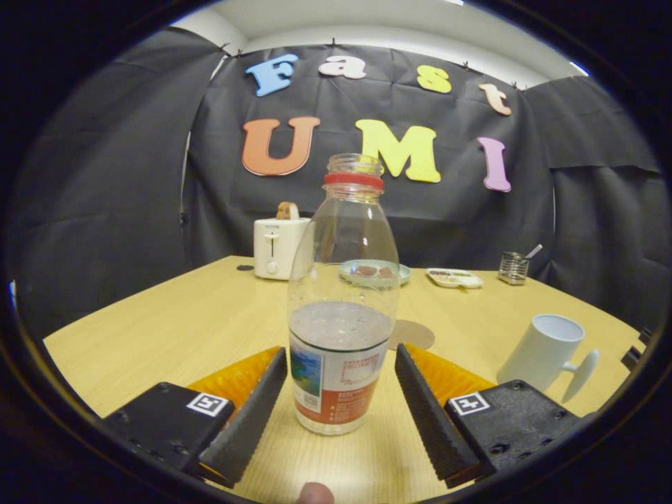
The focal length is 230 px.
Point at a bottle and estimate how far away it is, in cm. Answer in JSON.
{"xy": [344, 271], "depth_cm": 10.8}
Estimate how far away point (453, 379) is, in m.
0.093
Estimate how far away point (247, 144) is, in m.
0.761
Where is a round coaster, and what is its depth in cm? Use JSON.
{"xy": [413, 333], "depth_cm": 29.9}
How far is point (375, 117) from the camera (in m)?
0.758
